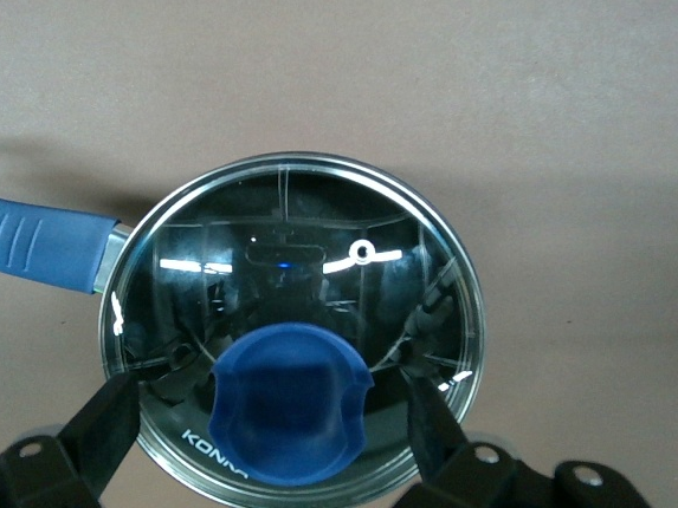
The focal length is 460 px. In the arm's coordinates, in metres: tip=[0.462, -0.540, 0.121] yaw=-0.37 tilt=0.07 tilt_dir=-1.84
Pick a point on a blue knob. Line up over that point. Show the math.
Blue knob: pixel (290, 404)
Where the gripper would land: (274, 402)
Error right in the picture ≈ 0.006 m
Error up in the picture ≈ 0.002 m
Picture right, in the arm's axes = (cos(yaw), sin(yaw)) = (cos(-0.37), sin(-0.37)) = (0.932, -0.362)
Picture up, in the arm's axes = (-sin(yaw), cos(yaw)) = (0.362, 0.932)
Move = error right × picture right + error up × picture up = 0.006 × (0.932, -0.362) + 0.002 × (0.362, 0.932) = (0.006, 0.000) m
Target = tip + move = (0.462, -0.540) + (0.006, 0.000) = (0.468, -0.540) m
Length of the move = √(0.006² + 0.000²) = 0.006 m
Already lined up (within 0.02 m)? 0.006 < 0.02, so yes
